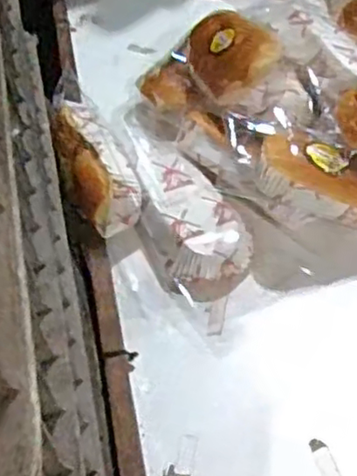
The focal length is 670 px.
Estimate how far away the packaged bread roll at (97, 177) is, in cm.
61.0
